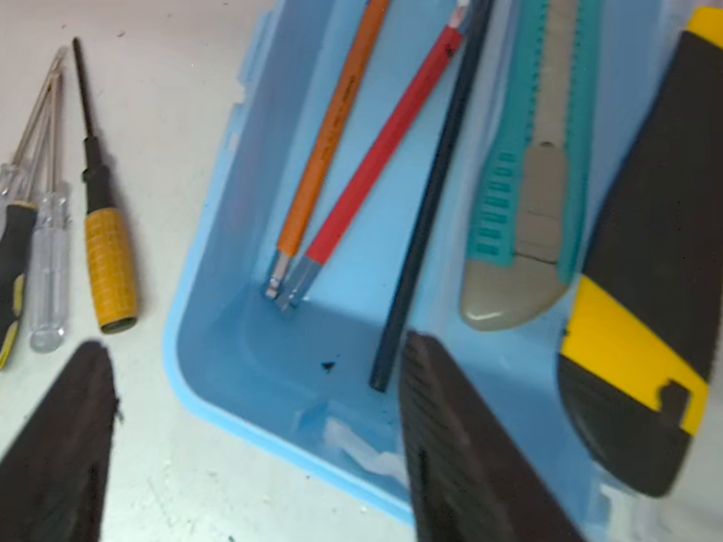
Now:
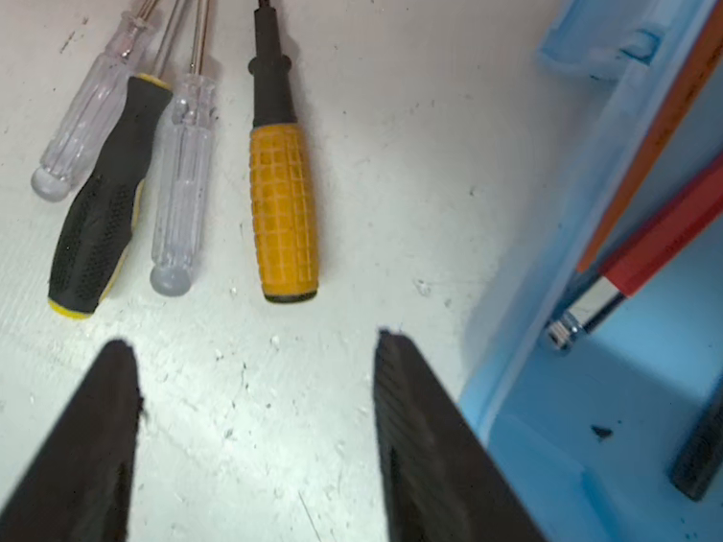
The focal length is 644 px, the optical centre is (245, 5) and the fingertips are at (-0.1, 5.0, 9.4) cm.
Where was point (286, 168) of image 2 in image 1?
[105, 237]
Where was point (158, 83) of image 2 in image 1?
[27, 206]
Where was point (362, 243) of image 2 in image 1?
[168, 281]
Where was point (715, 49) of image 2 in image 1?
[347, 90]
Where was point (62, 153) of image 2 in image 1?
out of view
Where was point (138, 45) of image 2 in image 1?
[13, 184]
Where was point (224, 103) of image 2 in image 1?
[73, 209]
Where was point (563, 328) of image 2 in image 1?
[283, 297]
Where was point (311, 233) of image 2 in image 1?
[128, 280]
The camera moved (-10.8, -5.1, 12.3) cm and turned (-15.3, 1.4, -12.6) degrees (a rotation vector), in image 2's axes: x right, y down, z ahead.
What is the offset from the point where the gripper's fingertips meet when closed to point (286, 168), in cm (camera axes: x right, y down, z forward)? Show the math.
Match in image 1: (105, 237)
Lens distortion: small
Without the rotation = (105, 237) rotated by (15.3, -1.4, 12.6) degrees = (69, 22)
Parallax in x = 69 − 286 = -217 px
Pixels from centre = 69 − 245 = -176 px
Depth = (focal length × move right − pixels from centre × move ahead) / parallax = (644 × (-10.8) − (-176) × 12.3) / (-217) = (-6955.2 − (-2164.8)) / (-217) = -4790.4 / (-217) = 22.1 cm
Right of the camera ≈ 1.4 cm
Down from the camera ≈ 5.2 cm
From the fingertips = (right, down, depth) − fingertips = (1.4, 5.2, 22.1) − (-0.1, 5.0, 9.4) = (1.5, 0.2, 12.7) cm
If I closed now, would that point be between the fingertips? no
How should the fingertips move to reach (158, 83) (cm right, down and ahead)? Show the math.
Match in image 1: (27, 206)
Lens distortion: small
Without the rotation = (27, 206) rotated by (15.3, -1.4, 12.6) degrees = (-2, -22)
Parallax in x = -2 − 158 = -160 px
Pixels from centre = -2 − 245 = -247 px
Depth = (focal length × move right − pixels from centre × move ahead) / parallax = (644 × (-10.8) − (-247) × 12.3) / (-160) = (-6955.2 − (-3038.1)) / (-160) = -3917.1 / (-160) = 24.5 cm
Right of the camera ≈ -3.3 cm
Down from the camera ≈ 2.8 cm
From the fingertips = (right, down, depth) − fingertips = (-3.3, 2.8, 24.5) − (-0.1, 5.0, 9.4) = (-3.2, -2.2, 15.1) cm
If I closed now, would that point be between the fingertips? no
